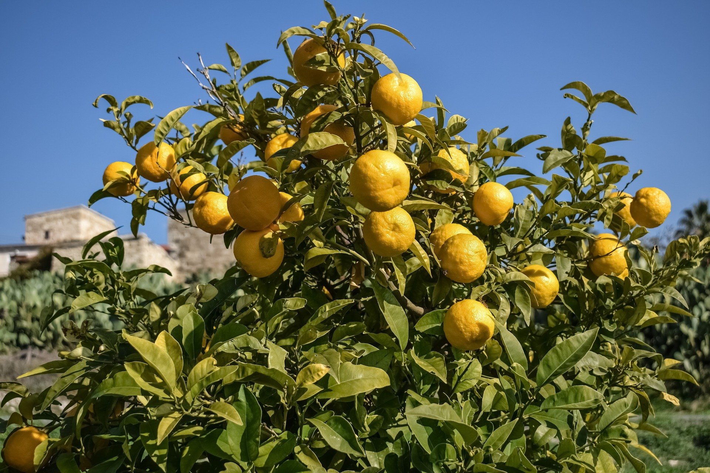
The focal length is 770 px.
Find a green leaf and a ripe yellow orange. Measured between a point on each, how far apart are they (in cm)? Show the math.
Green leaf: pixel (247, 429), depth ≈ 97.4 cm
Ripe yellow orange: pixel (379, 180), depth ≈ 97.4 cm
Difference in the image plane ≈ 35.6 cm
Depth difference = 97.4 − 97.4 = 0.0 cm
Distance = √(difference in the image plane² + depth difference²) = √(35.6² + 0.0²) = 35.6 cm
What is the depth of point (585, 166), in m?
1.117
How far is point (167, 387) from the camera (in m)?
0.961
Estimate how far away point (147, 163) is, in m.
1.100
